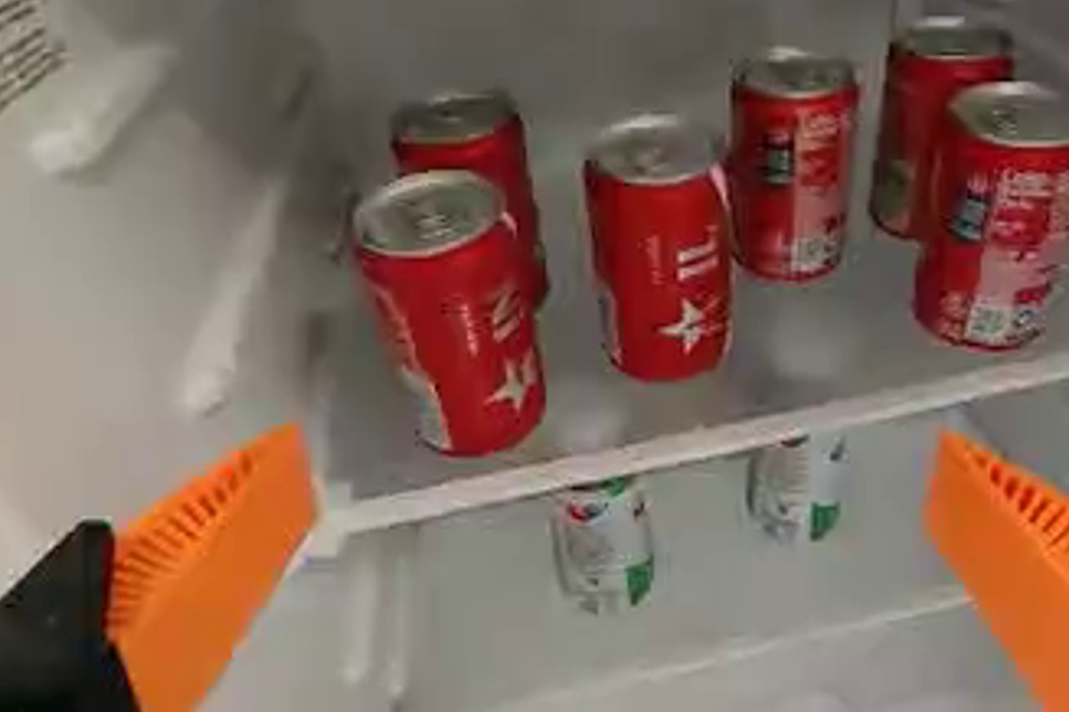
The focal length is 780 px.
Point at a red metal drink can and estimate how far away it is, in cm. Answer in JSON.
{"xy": [442, 256], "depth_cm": 26.1}
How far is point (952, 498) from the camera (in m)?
0.17
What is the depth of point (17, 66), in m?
0.18
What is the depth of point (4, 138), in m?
0.17
